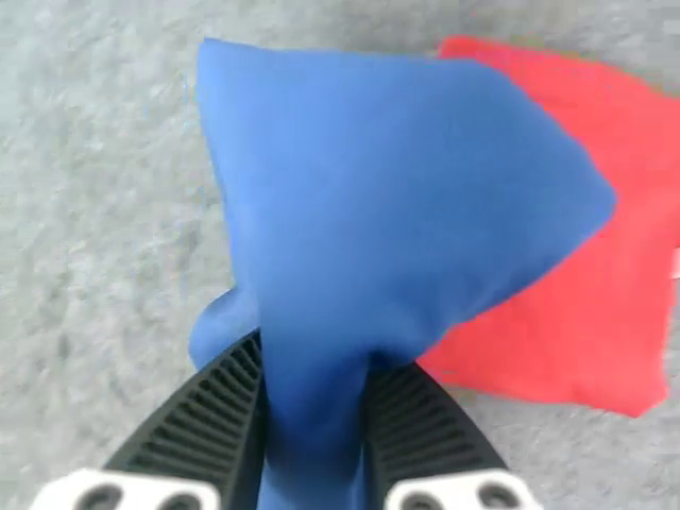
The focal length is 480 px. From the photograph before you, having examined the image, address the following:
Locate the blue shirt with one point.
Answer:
(372, 181)

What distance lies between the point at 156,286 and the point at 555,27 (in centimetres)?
28.3

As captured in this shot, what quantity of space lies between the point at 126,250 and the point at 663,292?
0.311 m

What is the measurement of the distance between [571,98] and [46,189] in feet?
1.010

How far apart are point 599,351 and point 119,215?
11.36 inches

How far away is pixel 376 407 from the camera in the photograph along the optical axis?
101 millimetres

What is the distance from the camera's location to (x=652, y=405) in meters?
0.276

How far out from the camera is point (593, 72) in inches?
10.75

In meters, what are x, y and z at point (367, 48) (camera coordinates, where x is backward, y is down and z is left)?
(-0.287, -0.124, -0.010)

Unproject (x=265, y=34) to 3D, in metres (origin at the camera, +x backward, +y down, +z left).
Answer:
(-0.287, -0.132, 0.051)

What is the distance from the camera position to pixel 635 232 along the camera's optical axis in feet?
0.877

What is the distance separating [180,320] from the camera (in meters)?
0.285

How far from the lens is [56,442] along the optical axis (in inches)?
11.16

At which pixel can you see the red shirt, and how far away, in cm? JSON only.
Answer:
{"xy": [595, 287], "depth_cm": 26.6}

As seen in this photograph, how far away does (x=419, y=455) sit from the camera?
3.38 inches

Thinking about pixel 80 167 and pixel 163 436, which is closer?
pixel 163 436

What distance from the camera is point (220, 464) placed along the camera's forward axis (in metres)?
0.082

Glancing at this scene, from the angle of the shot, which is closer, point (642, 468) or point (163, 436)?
point (163, 436)
